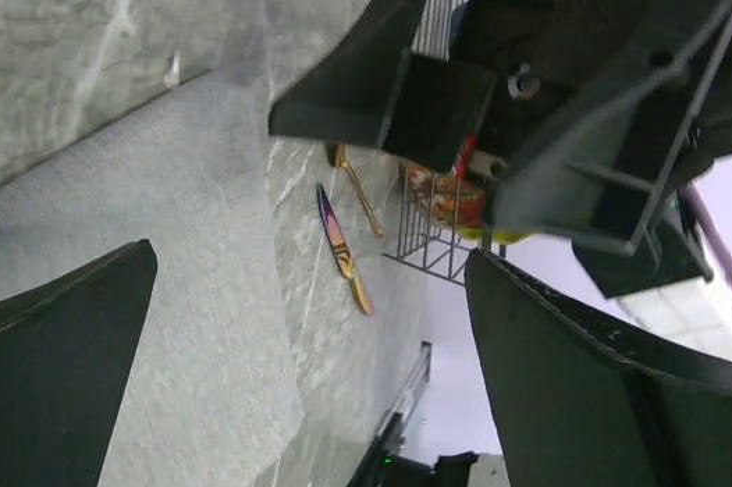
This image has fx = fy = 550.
Operator: need to line the fingers up with the iridescent knife, which way, left or right? Answer in JSON.
Robot: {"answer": "right"}
Operator: How far from the tips of my gripper is the gold spoon? Measure in inches. Answer in JSON.
Robot: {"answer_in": 11.5}
Operator: Distance from the jaw tips to the iridescent knife along the approach axis? Measure in inches. Answer in JSON.
Robot: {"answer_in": 7.1}
